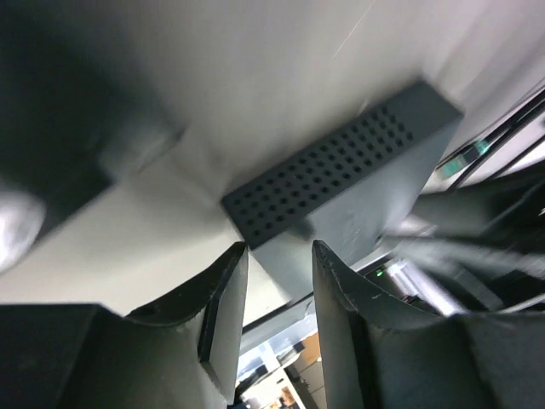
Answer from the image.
Depth estimate for the spot at [215, 319], please. Answer in a sentence. -> The distance between the camera and the spot at [215, 319] comes out to 74 mm.
Let me know the depth of the spot at [333, 335]. Answer in a sentence. -> The range from the camera to the spot at [333, 335] is 82 mm.
In this image, which is closer: the spot at [334, 193] or the spot at [192, 300]? Answer in a sentence. -> Depth-wise, of the spot at [334, 193] and the spot at [192, 300], the nearer is the spot at [192, 300].
depth of the spot at [382, 125]
Answer in a sentence. -> In this image, the depth of the spot at [382, 125] is roughly 131 mm.
